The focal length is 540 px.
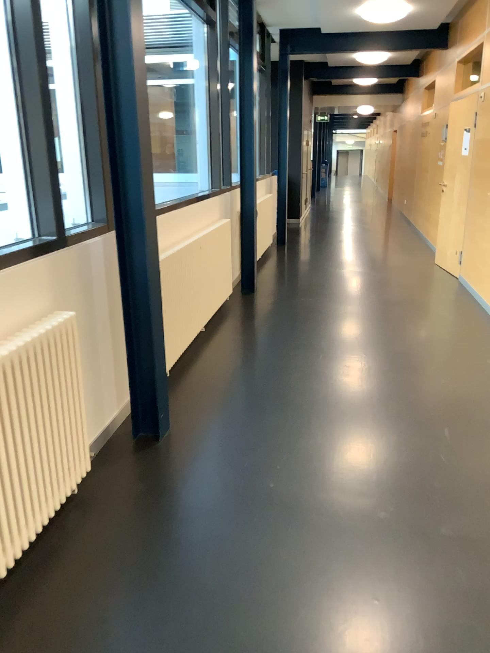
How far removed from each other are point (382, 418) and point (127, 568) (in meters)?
1.67

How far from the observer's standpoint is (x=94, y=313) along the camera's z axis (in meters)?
2.72

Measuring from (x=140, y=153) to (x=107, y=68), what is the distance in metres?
0.44

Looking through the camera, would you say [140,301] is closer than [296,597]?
No

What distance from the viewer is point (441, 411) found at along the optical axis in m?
3.15

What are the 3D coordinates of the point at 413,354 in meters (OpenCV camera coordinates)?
(1.25, 0.26, 4.00)

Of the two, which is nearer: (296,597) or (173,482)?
(296,597)

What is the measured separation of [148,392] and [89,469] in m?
0.47

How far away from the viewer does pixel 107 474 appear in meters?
2.56

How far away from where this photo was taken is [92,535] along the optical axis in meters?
2.15

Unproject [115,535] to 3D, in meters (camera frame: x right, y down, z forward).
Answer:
(-0.51, 0.86, 2.15)

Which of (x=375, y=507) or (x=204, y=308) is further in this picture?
(x=204, y=308)

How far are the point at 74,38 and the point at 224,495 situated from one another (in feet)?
7.42

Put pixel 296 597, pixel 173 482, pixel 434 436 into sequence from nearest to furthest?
pixel 296 597 → pixel 173 482 → pixel 434 436

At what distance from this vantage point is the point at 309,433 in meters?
2.91

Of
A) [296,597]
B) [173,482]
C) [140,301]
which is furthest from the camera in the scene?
[140,301]

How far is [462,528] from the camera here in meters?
2.18

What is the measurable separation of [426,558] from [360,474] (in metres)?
0.56

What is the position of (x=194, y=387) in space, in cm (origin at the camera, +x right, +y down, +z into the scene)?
(-33, 45, 352)

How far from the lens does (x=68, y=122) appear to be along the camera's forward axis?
2432mm

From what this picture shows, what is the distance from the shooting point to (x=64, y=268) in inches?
93.7

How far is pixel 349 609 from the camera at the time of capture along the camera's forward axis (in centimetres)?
180

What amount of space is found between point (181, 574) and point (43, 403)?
80cm
